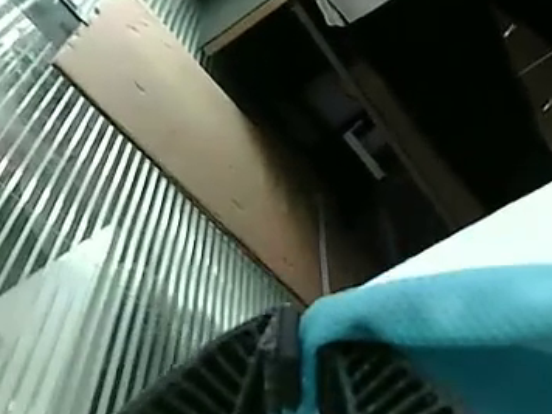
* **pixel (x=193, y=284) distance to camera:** 1.36 m
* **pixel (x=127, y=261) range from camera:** 1.24 m
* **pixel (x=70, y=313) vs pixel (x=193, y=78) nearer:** pixel (x=70, y=313)
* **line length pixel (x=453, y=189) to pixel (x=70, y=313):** 0.91 m
